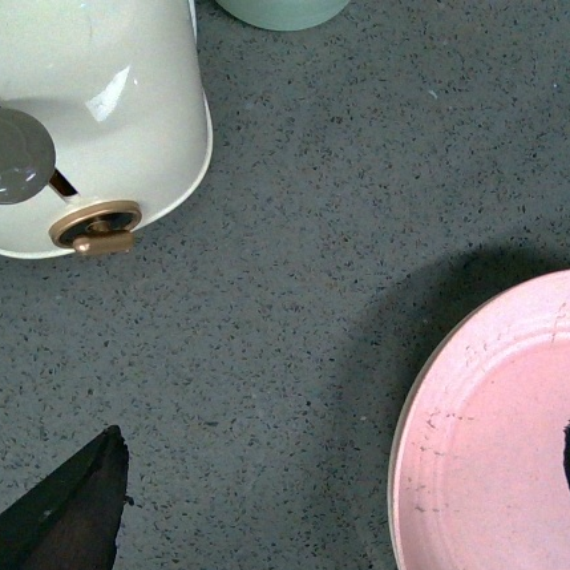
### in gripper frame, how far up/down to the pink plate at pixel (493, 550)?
165 mm down.

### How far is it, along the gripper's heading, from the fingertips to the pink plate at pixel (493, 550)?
Around 99 mm.

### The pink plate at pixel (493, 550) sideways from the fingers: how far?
94 mm right.

